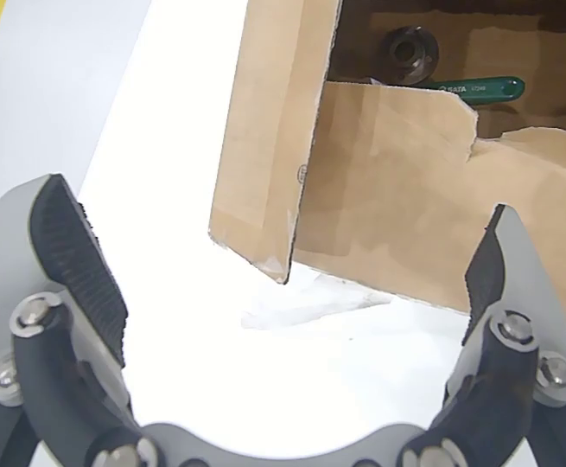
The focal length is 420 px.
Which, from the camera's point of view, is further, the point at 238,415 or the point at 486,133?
the point at 238,415

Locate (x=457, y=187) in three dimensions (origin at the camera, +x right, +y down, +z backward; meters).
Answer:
(0.096, -0.025, -0.226)

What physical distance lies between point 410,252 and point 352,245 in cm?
3.6

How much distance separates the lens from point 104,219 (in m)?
0.59

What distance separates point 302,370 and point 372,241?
9.91 inches

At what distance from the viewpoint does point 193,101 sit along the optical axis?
1.673 ft

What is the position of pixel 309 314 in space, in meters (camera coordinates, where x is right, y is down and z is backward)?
(0.029, 0.085, -0.454)

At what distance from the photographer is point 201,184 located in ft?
1.67

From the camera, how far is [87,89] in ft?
4.86

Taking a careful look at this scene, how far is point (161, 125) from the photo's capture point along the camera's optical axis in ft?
1.76

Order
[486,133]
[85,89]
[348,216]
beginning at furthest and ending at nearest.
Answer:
[85,89] → [486,133] → [348,216]

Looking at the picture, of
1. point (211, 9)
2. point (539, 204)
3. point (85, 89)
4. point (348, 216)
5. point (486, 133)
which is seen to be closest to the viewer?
point (539, 204)

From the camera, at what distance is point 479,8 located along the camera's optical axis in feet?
1.16

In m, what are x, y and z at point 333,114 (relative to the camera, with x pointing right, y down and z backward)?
(0.033, -0.076, -0.259)

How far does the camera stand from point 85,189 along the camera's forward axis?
0.61m

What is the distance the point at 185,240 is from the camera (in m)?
0.53

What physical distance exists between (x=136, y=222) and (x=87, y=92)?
1178mm

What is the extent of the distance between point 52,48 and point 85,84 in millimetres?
272

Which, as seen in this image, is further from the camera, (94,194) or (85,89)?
(85,89)

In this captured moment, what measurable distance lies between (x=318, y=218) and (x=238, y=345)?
10.76 inches

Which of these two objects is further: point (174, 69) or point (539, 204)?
point (174, 69)

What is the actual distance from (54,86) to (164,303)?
1439 mm

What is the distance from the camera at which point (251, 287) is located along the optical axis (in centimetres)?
48.5
